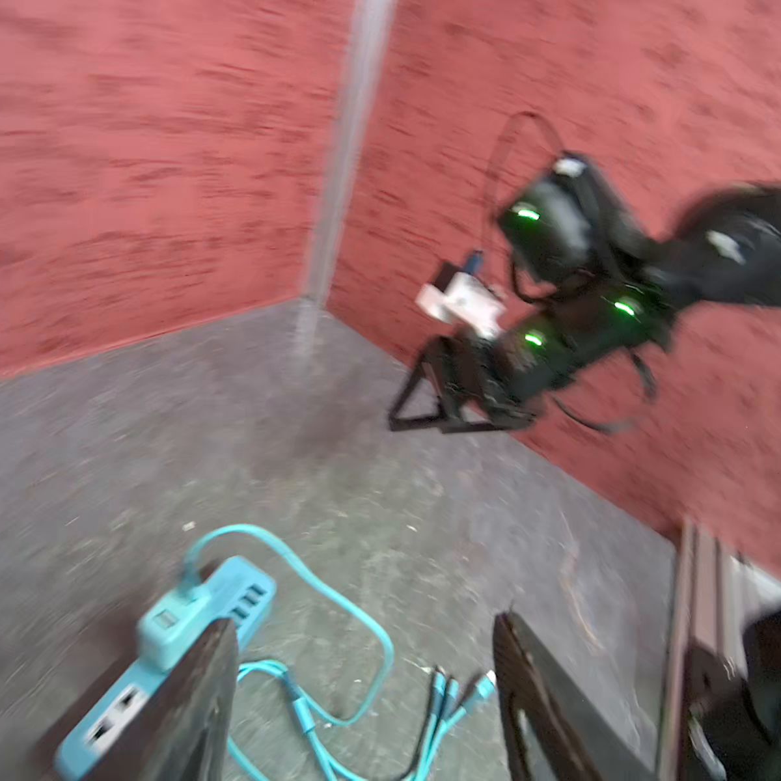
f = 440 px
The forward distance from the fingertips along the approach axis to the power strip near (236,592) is 183 millimetres.
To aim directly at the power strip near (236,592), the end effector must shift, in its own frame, down.
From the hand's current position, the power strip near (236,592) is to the left.
